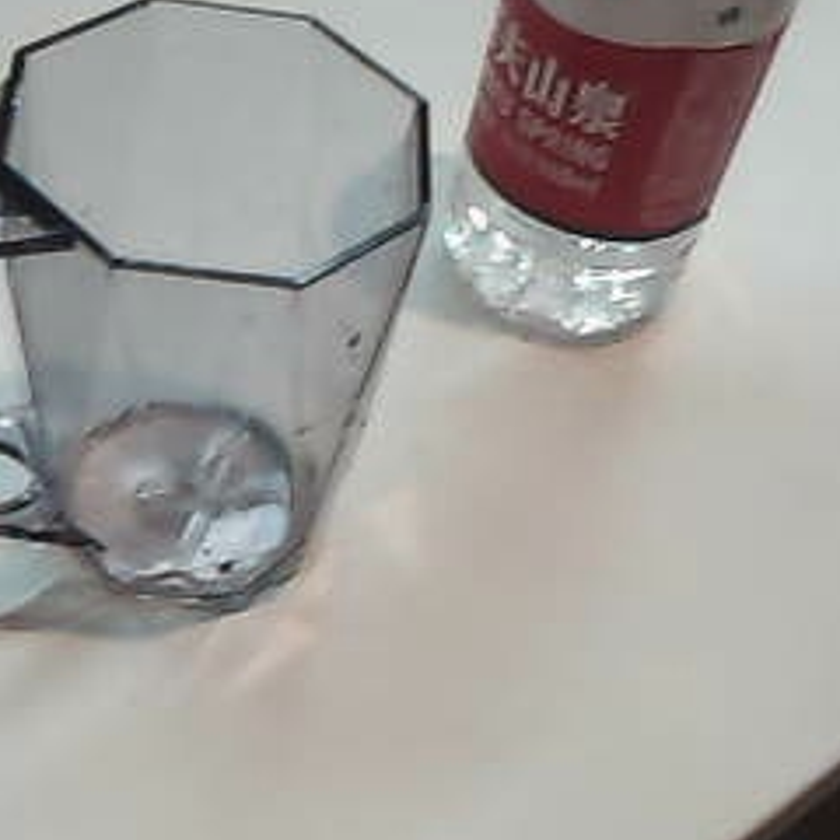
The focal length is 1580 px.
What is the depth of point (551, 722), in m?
0.338
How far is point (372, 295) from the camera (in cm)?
28.1
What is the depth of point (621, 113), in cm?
35.0
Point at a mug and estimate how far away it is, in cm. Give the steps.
Pixel: (197, 166)
Endpoints: (27, 536), (201, 0)
Size in pixels = √((201 - 27)² + (536 - 0)²) = 564 px
Actual size ≈ 11.3 cm
Distance from the camera = focal length × actual size / size in pixels = 1580 × 11.3 / 564 = 31.7 cm
